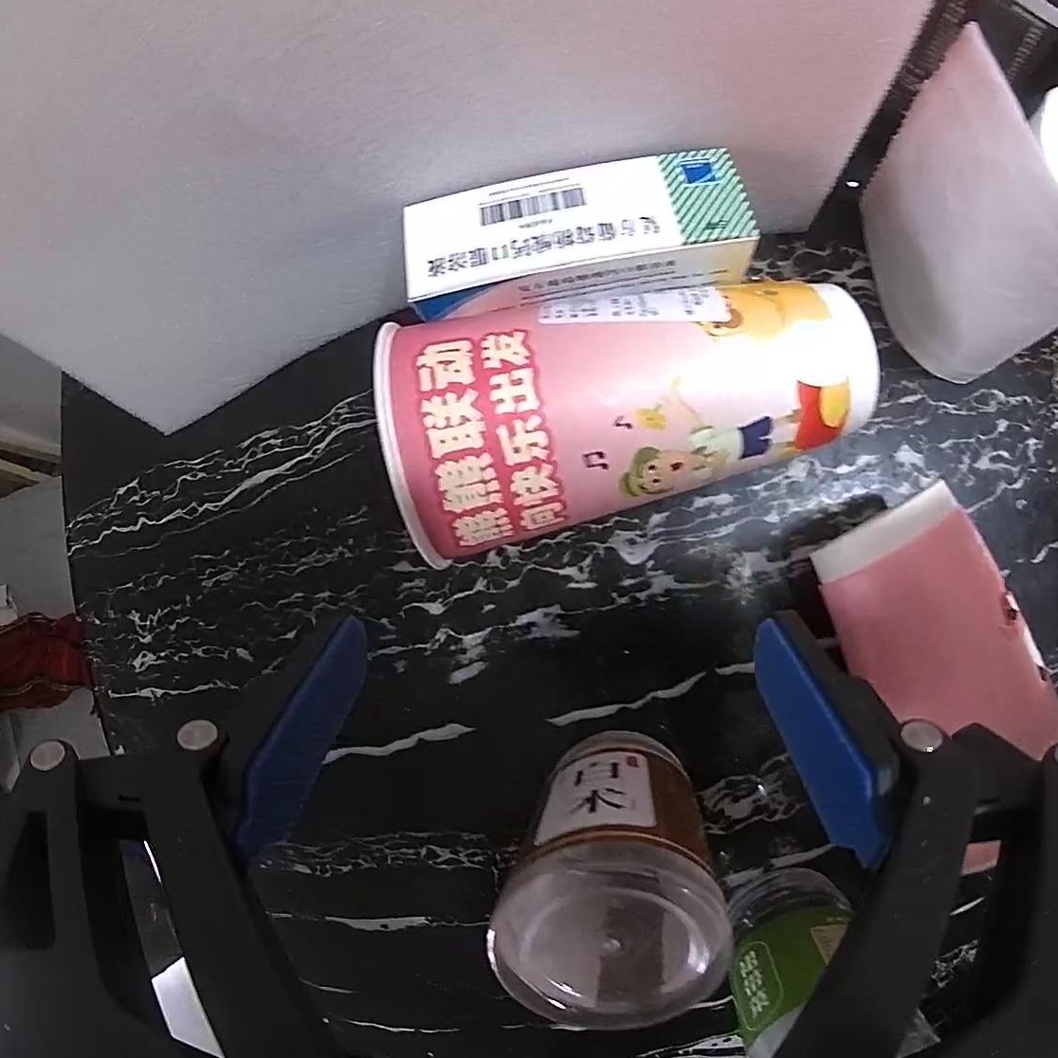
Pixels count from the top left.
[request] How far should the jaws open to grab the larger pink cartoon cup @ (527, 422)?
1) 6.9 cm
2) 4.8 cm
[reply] 1
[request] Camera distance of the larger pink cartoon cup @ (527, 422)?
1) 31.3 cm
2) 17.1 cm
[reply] 2
